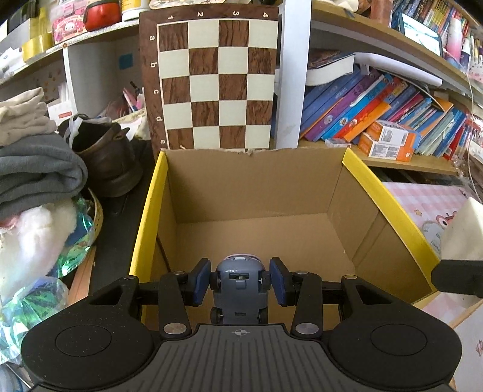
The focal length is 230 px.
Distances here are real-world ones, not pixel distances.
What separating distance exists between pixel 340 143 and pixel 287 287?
425 millimetres

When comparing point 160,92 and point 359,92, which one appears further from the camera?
point 359,92

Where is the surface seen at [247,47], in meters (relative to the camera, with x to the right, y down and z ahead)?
(0.006, -0.166, 0.190)

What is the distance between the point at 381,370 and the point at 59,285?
232 millimetres

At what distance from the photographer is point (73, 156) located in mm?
192

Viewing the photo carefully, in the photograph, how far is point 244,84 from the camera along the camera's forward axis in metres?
0.218

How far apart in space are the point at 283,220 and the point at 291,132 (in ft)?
0.494

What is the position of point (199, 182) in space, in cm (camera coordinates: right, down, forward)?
(-5.3, -3.2, 27.2)

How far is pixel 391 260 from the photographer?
0.195 meters

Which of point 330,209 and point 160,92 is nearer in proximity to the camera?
point 160,92

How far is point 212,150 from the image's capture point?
0.248 meters

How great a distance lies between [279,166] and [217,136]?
84 mm

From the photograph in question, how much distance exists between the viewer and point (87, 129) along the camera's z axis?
0.816 ft

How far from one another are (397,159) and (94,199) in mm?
606

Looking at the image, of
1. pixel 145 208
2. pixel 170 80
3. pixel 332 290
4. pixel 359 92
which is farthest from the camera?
pixel 359 92

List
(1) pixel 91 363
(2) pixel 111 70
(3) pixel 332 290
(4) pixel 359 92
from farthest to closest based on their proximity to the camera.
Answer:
(2) pixel 111 70 > (4) pixel 359 92 > (3) pixel 332 290 > (1) pixel 91 363

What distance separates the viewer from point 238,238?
30.0 cm

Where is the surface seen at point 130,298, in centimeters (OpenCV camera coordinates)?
(-4.3, 3.4, 7.3)

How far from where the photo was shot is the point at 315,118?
16.93 inches

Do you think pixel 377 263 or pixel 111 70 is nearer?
pixel 377 263

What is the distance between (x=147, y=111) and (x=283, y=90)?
204 mm

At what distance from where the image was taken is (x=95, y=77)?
0.375 m

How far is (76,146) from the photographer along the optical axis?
0.787 ft
